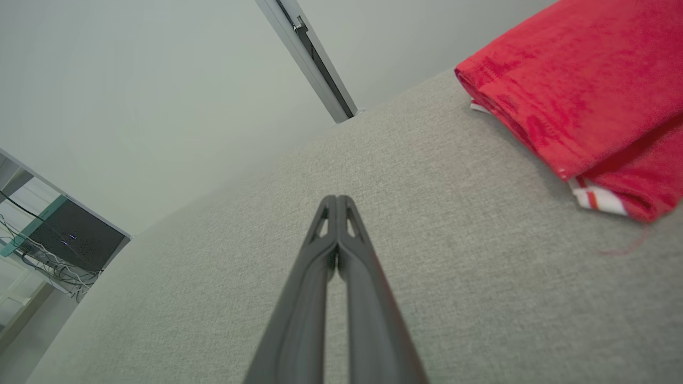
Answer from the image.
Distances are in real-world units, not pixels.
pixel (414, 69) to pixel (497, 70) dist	48 centimetres
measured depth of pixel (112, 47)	61 centimetres
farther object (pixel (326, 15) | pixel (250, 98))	Pixel (250, 98)
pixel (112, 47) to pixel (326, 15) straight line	52 centimetres
